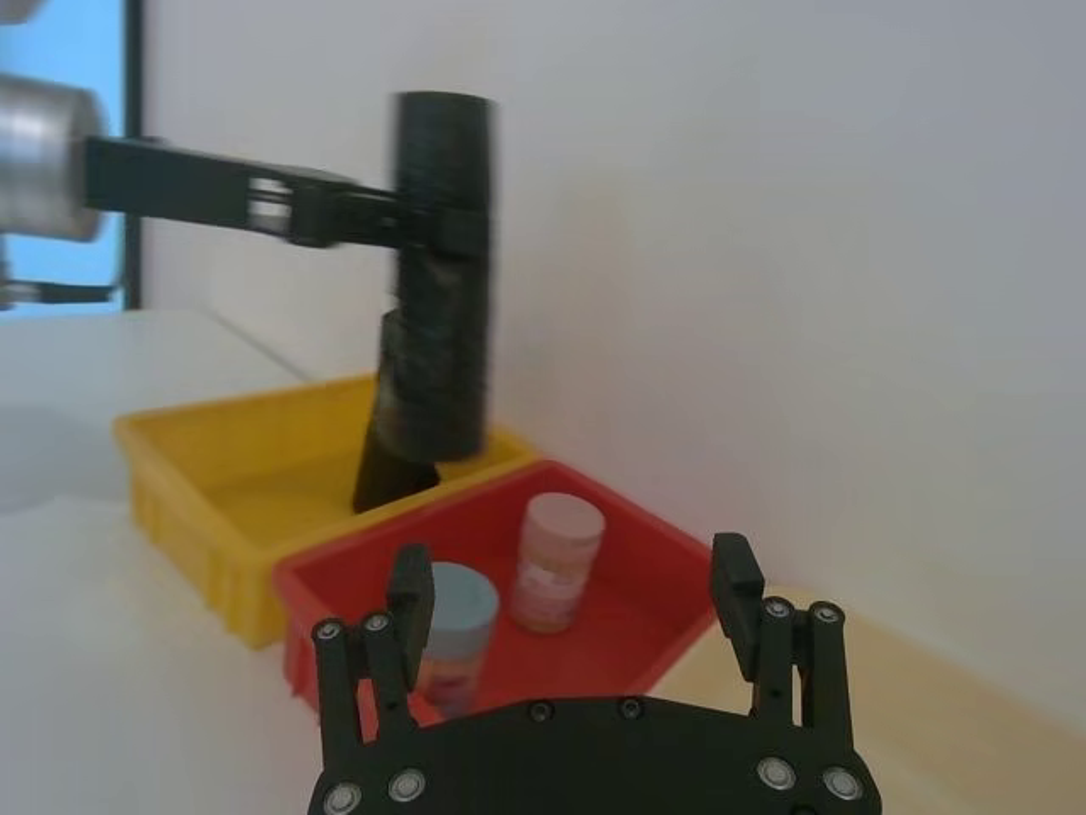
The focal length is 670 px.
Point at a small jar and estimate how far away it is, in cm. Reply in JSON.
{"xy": [564, 525], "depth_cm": 41.5}
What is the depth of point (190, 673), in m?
0.352
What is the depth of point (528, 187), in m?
0.502
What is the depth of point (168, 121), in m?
0.802
